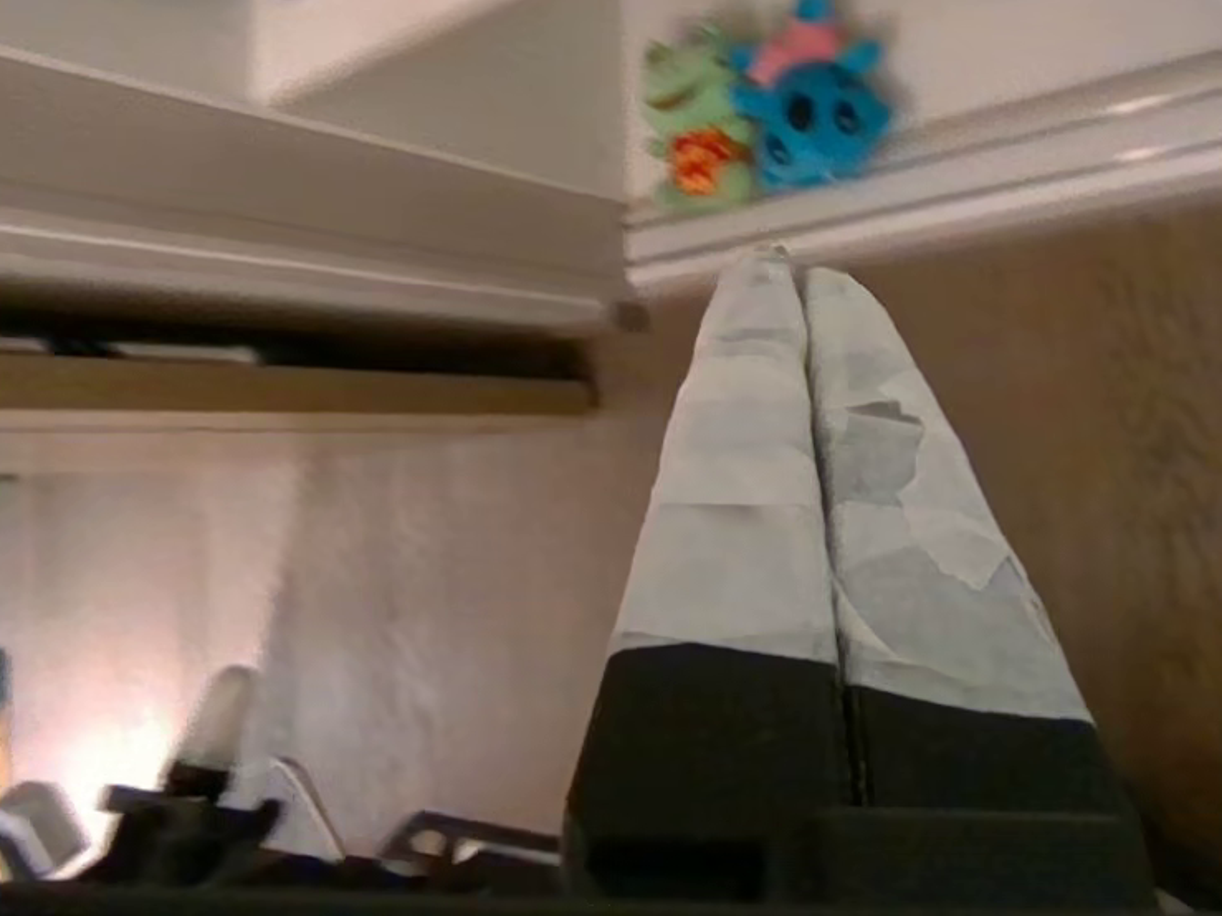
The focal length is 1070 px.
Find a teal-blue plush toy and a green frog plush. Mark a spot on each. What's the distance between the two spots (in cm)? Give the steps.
Teal-blue plush toy: at (802, 91), depth ~ 96.6 cm
Green frog plush: at (700, 141), depth ~ 106.2 cm
Gap across the image ~ 9.7 cm
Depth gap = 106.2 - 96.6 = 9.6 cm
Straight-line distance = sqrt(gap across the image**2 + depth gap**2) = sqrt(9.7**2 + 9.6**2) = 13.6 cm
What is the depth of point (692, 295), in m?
1.22
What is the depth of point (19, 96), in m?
0.73
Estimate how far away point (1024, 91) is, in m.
0.94
